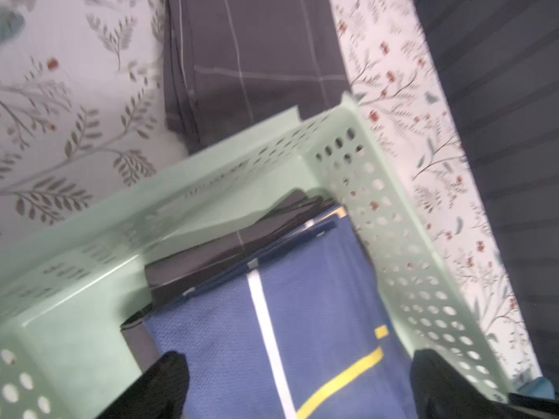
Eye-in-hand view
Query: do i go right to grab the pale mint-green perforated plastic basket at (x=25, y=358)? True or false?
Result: False
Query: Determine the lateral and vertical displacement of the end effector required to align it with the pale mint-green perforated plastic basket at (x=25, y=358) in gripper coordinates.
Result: The in-plane displacement from the gripper axis to the pale mint-green perforated plastic basket at (x=25, y=358) amounts to 15.6 cm to the left and 5.2 cm down.
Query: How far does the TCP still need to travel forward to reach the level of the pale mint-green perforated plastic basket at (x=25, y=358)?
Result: The approach-axis offset between the TCP and the pale mint-green perforated plastic basket at (x=25, y=358) is 3.9 cm.
